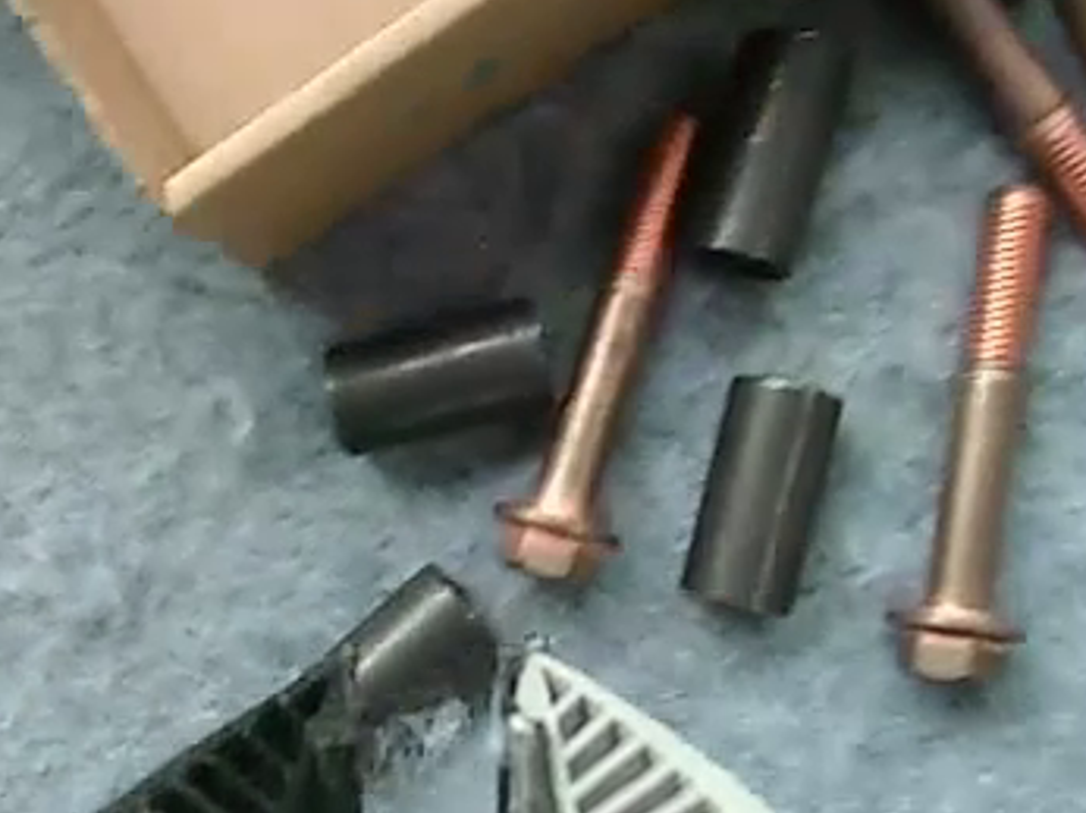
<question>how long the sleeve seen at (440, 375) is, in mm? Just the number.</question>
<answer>34</answer>
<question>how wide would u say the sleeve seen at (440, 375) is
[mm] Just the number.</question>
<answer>18</answer>
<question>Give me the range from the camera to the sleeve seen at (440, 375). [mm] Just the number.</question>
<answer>218</answer>
